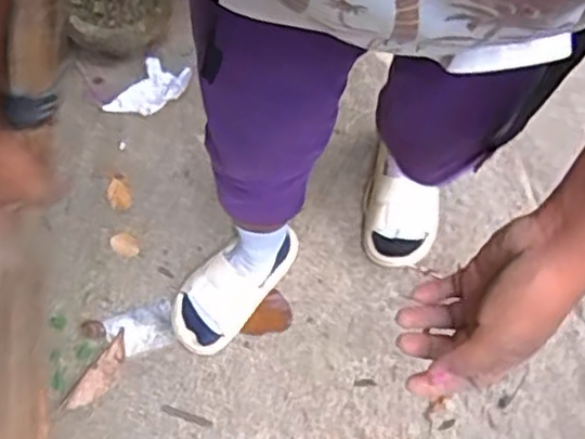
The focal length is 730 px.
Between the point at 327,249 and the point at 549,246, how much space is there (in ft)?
2.446

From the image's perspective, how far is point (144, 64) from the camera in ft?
3.927

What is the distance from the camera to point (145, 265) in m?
1.100

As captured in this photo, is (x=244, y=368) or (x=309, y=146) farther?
(x=244, y=368)

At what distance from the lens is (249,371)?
42.16 inches

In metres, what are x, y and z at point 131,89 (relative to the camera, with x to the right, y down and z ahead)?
(-0.264, -0.212, 1.181)

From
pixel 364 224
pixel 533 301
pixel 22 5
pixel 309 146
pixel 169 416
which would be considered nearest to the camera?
pixel 533 301

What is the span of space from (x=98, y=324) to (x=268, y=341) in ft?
0.838

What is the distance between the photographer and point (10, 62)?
1.566ft

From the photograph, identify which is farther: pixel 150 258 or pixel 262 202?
pixel 150 258

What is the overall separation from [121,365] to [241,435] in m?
0.200

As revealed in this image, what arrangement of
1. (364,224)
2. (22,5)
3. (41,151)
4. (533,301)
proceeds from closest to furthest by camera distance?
1. (533,301)
2. (22,5)
3. (41,151)
4. (364,224)

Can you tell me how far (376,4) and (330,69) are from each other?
304 millimetres

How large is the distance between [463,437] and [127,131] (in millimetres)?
693

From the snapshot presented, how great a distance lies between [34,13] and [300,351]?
0.736 metres

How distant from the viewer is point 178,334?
106.3 centimetres

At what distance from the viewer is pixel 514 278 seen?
16.34 inches

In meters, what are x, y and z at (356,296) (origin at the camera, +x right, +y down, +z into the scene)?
(0.096, 0.119, 1.130)

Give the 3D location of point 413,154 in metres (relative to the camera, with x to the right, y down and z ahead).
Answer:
(0.112, -0.060, 0.709)

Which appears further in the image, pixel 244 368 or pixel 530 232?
pixel 244 368

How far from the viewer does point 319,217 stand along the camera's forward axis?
45.63 inches

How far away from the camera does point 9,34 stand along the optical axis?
0.465m

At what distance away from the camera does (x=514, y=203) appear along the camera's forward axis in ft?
4.031
